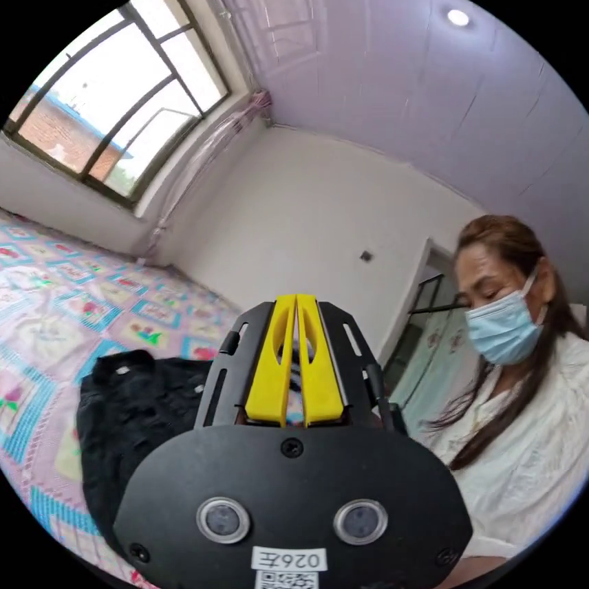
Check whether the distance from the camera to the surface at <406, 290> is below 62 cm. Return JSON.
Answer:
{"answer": false}
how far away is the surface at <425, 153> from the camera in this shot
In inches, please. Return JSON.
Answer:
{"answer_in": 55.2}
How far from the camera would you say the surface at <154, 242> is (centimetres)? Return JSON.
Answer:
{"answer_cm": 148.7}
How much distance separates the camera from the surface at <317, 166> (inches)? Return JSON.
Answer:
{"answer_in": 70.0}
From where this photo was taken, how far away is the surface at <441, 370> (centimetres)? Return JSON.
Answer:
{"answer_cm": 180.1}
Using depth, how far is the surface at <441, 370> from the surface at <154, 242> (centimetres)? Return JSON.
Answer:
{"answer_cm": 337.3}
